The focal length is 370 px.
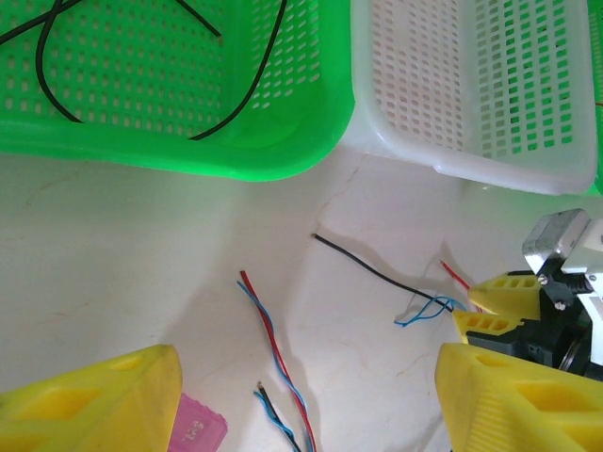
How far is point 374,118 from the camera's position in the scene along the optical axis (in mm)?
197

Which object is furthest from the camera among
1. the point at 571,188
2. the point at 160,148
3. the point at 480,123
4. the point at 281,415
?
the point at 480,123

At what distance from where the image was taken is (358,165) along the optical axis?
325 mm

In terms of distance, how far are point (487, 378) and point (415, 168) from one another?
30.9 centimetres

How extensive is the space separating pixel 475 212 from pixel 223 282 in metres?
0.28

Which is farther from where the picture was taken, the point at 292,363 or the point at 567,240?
the point at 292,363

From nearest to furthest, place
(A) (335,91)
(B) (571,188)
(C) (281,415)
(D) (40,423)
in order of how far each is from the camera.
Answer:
(D) (40,423), (A) (335,91), (C) (281,415), (B) (571,188)

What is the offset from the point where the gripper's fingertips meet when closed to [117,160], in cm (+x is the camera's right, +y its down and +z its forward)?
(-7.4, -6.0, 5.1)

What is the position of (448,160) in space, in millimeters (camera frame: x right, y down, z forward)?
(89, -40, 225)

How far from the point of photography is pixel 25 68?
0.692 ft

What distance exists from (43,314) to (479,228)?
1.276 ft

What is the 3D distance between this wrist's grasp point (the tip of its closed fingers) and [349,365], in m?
0.22

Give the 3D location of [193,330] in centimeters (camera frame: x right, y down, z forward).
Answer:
(-7.2, 6.9, 24.4)

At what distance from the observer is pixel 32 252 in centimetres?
20.6

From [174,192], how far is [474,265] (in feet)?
1.01

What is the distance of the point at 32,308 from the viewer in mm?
203

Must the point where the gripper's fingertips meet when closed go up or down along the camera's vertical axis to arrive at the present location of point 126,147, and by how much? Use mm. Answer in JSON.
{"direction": "up", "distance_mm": 65}

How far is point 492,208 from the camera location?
16.20 inches

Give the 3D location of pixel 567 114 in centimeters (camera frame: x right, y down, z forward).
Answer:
(24.1, -10.1, 33.3)

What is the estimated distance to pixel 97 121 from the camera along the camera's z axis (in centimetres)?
22.4

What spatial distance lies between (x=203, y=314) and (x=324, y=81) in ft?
0.55

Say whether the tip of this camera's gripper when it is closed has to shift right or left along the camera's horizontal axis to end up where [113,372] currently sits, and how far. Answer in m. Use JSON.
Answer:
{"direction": "left", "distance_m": 0.041}

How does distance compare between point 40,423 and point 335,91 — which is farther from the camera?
point 335,91

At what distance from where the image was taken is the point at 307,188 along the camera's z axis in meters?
0.30

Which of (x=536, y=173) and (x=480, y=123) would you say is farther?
(x=480, y=123)

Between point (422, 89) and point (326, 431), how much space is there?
0.32 m

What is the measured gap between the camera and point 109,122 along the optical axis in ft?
0.75
